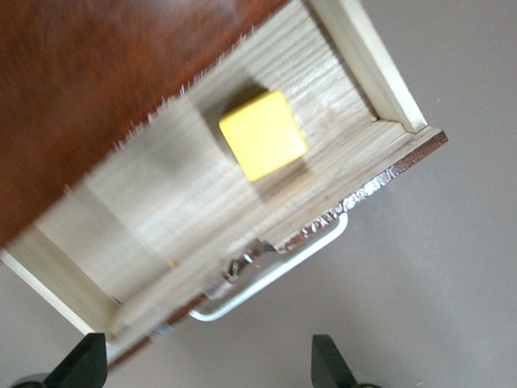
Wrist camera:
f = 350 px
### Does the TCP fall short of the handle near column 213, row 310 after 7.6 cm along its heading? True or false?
True

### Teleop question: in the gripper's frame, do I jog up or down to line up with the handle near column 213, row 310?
Down

